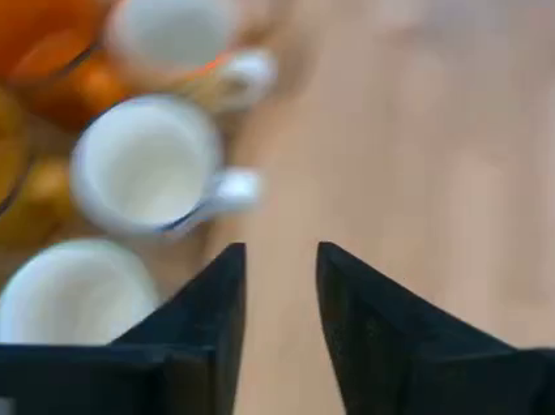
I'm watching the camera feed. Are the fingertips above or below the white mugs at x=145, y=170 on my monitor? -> Below
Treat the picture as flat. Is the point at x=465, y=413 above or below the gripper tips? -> Below
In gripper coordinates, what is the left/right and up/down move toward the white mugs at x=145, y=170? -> 2.6 inches to the left and 0.8 inches down
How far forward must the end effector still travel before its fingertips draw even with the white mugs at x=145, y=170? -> Roughly 5.5 inches
